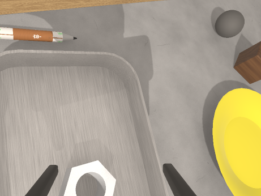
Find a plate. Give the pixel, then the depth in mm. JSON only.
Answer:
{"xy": [256, 154], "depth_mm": 296}

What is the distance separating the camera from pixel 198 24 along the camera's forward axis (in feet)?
1.117

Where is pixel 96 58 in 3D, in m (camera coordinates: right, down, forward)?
(-0.033, -0.039, 0.207)

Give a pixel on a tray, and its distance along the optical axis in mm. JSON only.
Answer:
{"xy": [67, 132], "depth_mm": 187}

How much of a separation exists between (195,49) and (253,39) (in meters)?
0.154

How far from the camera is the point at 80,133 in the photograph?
0.631 ft

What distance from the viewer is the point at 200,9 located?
0.356 m

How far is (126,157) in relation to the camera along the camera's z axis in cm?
20.6

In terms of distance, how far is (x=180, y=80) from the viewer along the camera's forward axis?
28.1 centimetres

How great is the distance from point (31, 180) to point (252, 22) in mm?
452

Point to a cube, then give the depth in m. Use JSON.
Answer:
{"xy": [256, 63], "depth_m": 0.321}

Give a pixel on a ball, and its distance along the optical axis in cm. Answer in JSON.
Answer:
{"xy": [229, 23], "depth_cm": 32.4}

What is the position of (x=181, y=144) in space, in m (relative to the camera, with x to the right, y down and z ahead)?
(0.057, 0.054, 0.247)

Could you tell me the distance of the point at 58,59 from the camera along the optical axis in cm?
19.1

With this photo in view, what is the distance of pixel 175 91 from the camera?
0.888 ft

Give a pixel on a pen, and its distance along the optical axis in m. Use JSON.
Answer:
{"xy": [18, 34], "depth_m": 0.189}

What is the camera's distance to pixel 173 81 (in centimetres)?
27.5

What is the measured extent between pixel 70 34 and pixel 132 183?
0.542 ft
